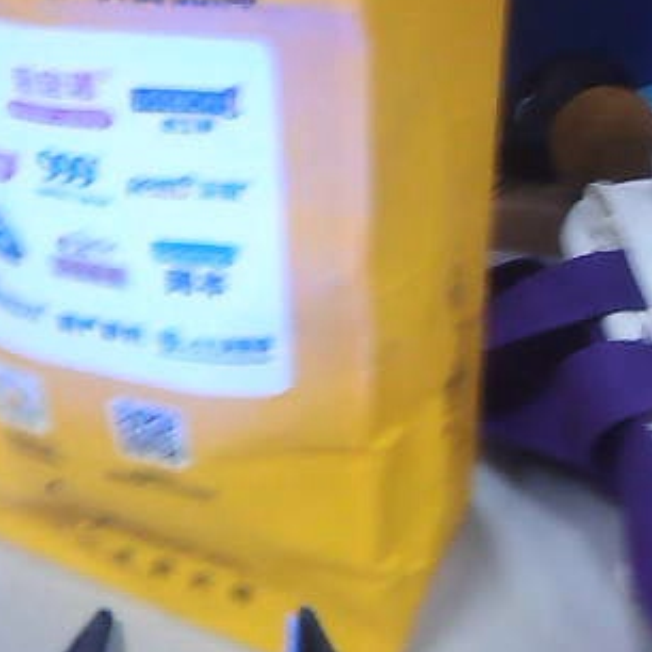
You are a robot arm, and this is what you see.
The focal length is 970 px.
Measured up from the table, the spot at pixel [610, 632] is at 0.0 centimetres.
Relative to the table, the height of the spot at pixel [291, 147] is 17.7 centimetres.
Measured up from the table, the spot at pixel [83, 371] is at 11.0 centimetres.
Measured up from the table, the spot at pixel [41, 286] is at 13.2 centimetres.
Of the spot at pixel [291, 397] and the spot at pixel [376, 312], the spot at pixel [376, 312] is higher.
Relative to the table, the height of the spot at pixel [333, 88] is 19.0 centimetres.
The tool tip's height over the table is 17.3 centimetres.
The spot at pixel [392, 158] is 17.3 centimetres above the table.
